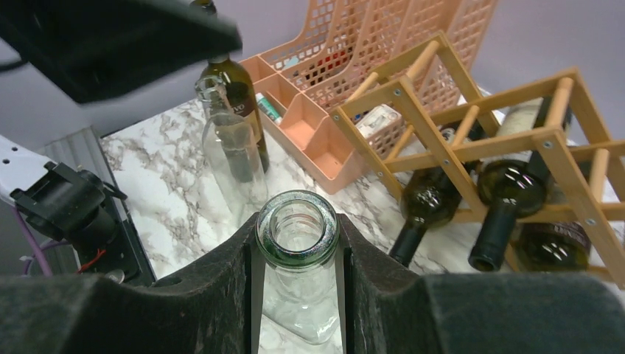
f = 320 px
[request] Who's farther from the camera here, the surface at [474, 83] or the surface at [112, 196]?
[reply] the surface at [112, 196]
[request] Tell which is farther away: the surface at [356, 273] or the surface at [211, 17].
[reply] the surface at [211, 17]
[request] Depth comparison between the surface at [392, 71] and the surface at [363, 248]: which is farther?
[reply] the surface at [392, 71]
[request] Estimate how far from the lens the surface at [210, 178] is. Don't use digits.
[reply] fifty-eight centimetres
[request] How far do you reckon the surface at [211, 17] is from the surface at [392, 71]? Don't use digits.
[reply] thirty-seven centimetres
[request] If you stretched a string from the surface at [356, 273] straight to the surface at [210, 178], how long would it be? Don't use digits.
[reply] fifty-four centimetres
